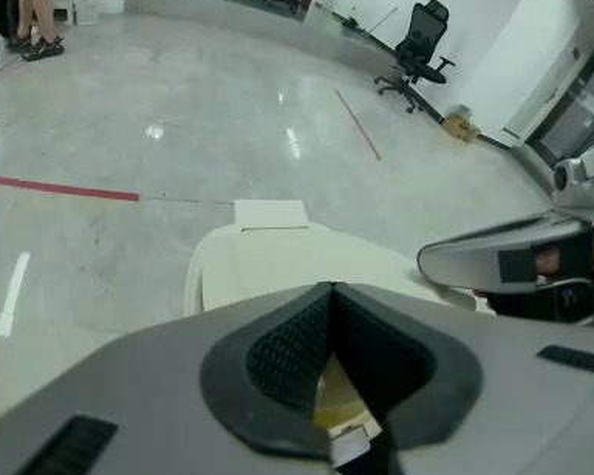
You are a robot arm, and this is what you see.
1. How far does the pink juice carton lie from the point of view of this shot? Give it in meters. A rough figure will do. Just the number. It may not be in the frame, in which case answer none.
none
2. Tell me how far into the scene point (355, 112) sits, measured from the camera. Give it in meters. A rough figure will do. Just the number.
1.5
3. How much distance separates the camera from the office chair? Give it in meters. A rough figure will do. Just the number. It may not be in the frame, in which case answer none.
1.7
